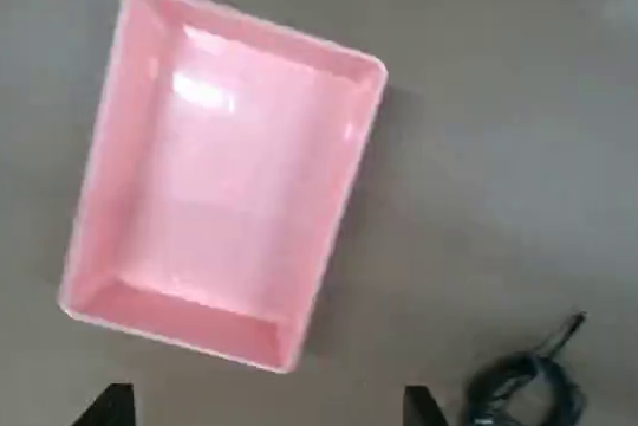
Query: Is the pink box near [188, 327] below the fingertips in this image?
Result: no
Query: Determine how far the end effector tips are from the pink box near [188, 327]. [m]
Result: 0.356
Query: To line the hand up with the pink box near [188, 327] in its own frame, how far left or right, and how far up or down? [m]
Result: 0.113 left, 0.082 down
